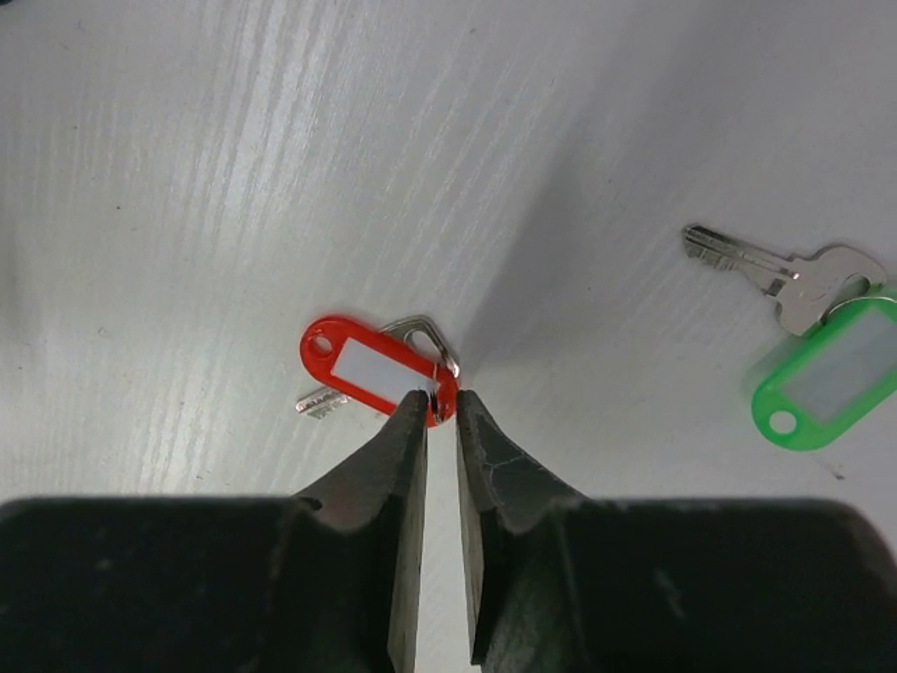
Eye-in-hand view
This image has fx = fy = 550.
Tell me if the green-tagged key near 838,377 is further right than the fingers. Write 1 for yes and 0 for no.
1
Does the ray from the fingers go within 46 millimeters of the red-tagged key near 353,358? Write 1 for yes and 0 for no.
1
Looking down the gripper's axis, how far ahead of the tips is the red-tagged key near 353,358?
13 millimeters
